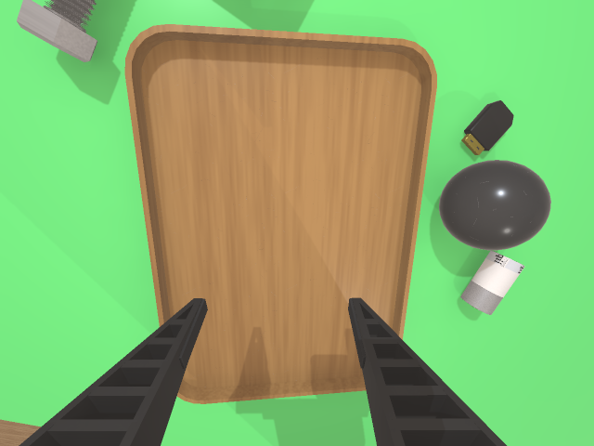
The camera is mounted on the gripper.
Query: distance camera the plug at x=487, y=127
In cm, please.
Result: Estimated at 20.3 cm.
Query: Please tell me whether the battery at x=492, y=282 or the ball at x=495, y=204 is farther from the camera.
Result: Farther: the battery
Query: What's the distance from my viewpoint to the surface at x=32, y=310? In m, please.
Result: Maybe 0.211 m.
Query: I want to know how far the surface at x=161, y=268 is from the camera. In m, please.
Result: Maybe 0.204 m.
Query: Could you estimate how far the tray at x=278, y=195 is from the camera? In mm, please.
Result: Looks like 205 mm.
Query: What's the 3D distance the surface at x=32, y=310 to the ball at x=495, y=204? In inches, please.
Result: That's roughly 13.6 in.
